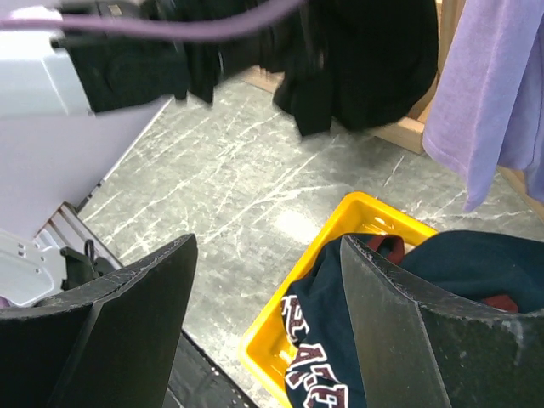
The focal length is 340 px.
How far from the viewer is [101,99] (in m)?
0.24

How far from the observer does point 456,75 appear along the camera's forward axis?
233 millimetres

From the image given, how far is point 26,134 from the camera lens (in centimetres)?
60.2

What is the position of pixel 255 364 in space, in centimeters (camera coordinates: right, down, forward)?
(-2.6, 18.3, 37.6)

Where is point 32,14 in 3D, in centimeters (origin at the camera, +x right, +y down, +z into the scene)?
(-16.0, -12.2, 21.6)

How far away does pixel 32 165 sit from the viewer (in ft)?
2.07

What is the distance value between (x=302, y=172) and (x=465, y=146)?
285mm

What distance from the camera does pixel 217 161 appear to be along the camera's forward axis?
0.60 metres

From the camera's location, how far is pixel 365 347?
0.347 feet

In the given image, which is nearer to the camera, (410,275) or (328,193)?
(410,275)

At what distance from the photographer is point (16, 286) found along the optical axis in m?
0.38

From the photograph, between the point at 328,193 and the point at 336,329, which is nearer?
the point at 336,329

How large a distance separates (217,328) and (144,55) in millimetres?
372

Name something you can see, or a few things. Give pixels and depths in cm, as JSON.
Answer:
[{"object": "dark printed garment", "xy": [323, 340], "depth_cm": 31.3}, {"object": "yellow bin", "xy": [357, 208], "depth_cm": 42.5}]

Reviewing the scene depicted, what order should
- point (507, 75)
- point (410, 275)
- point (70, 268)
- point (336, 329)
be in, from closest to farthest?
point (410, 275) < point (507, 75) < point (336, 329) < point (70, 268)

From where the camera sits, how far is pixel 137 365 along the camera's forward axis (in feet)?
0.30

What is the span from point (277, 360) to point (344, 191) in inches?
9.70

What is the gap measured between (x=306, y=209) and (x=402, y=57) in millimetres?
241
